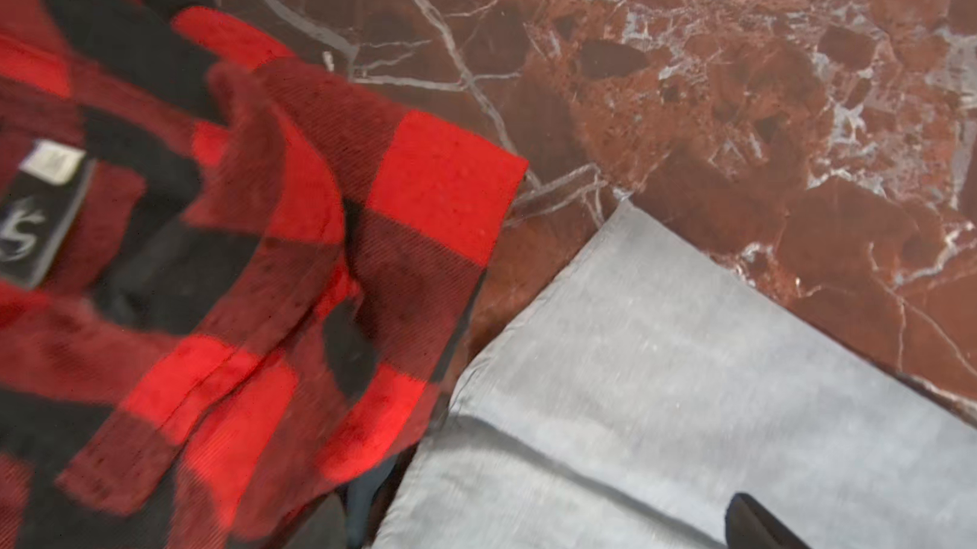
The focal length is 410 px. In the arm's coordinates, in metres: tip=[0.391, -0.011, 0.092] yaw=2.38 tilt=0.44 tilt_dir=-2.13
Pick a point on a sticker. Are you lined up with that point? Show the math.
Sticker: at (52, 161)
Spot straight below the gripper: (548, 410)
Error right in the picture: about -0.128 m
Error up in the picture: about 0.084 m
Picture right, in the arm's axes = (cos(yaw), sin(yaw)) = (cos(2.38), sin(2.38)) = (-0.724, 0.690)
Picture up, in the arm's axes = (-sin(yaw), cos(yaw)) = (-0.690, -0.724)
Move = error right * picture right + error up * picture up = -0.128 * (-0.724, 0.690) + 0.084 * (-0.690, -0.724) = (0.035, -0.149) m
Target = tip + move = (0.391, -0.011) + (0.035, -0.149) = (0.426, -0.160) m
Distance to move = sqrt(0.035^2 + (-0.149)^2) = 0.153 m
Lined up (within 0.02 m)? 0.153 >= 0.02, so no
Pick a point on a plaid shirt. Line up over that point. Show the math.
Plaid shirt: at (220, 356)
Spot straight below the gripper: (548, 410)
Error right in the picture: about -0.090 m
Error up in the picture: about 0.033 m
Picture right, in the arm's axes = (cos(yaw), sin(yaw)) = (cos(2.38), sin(2.38)) = (-0.724, 0.690)
Picture up, in the arm's axes = (-sin(yaw), cos(yaw)) = (-0.690, -0.724)
Move = error right * picture right + error up * picture up = -0.090 * (-0.724, 0.690) + 0.033 * (-0.690, -0.724) = (0.042, -0.086) m
Target = tip + move = (0.391, -0.011) + (0.042, -0.086) = (0.433, -0.097) m
Distance to move = sqrt(0.042^2 + (-0.086)^2) = 0.096 m
Lined up to begin with (within 0.02 m)? 0.096 >= 0.02, so no
